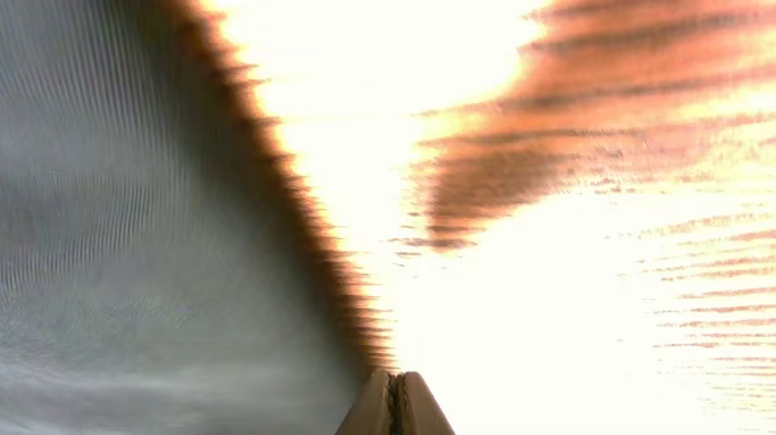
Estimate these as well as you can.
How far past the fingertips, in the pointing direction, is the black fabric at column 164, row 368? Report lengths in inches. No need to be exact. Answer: ~2 in
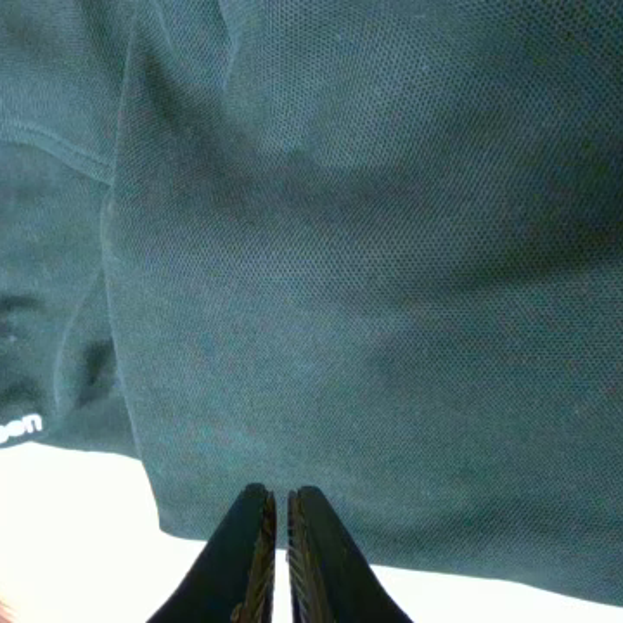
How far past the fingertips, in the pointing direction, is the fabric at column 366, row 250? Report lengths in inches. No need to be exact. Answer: ~2 in
